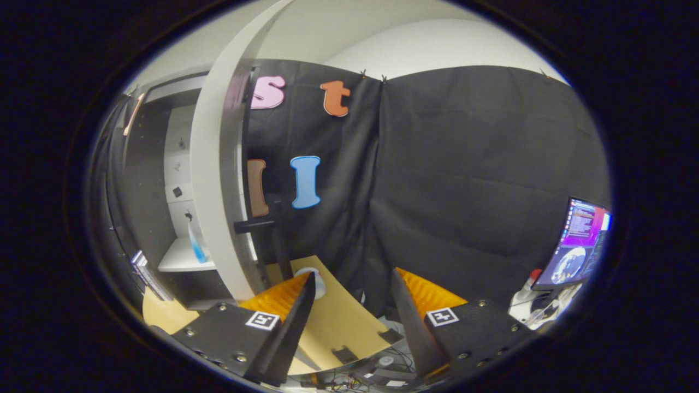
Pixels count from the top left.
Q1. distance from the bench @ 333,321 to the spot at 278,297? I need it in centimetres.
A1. Approximately 62 cm.

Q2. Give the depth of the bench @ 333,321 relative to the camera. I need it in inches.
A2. Approximately 21 in.

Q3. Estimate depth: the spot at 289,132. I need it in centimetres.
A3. Approximately 75 cm.

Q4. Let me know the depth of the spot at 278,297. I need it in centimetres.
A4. Approximately 10 cm.

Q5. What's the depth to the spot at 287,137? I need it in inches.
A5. Approximately 30 in.

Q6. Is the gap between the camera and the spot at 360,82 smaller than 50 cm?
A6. Nope.

